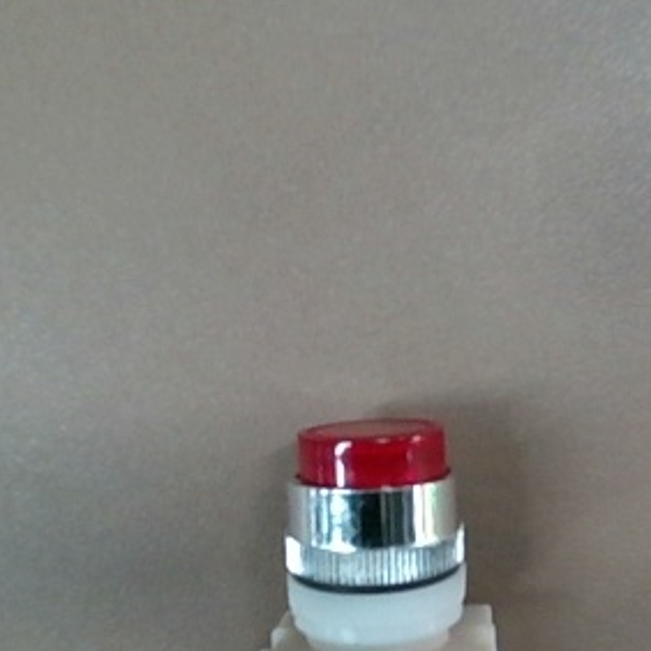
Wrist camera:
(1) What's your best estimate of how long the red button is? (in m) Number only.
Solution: 0.023
